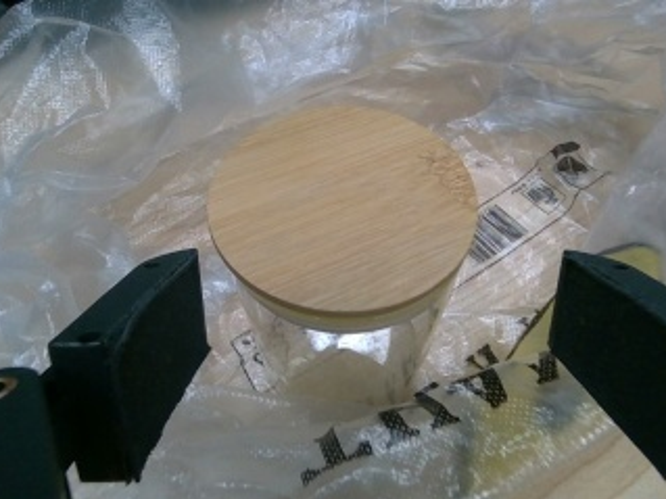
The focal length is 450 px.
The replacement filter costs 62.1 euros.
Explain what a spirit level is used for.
A spirit level is used to check whether a surface is perfectly horizontal or vertical.
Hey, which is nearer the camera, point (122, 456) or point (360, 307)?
Point (122, 456)
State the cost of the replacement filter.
62.1 euros
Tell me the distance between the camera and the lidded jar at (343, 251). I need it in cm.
10.5 centimetres
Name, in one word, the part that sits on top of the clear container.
Lid
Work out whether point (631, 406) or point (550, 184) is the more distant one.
Point (550, 184)
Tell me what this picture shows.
A clear jar with a round wooden lid stands among crumpled clear plastic, between two dark gripper fingers.
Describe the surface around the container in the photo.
It is covered with crumpled, see-through plastic that has some dark printing on it.
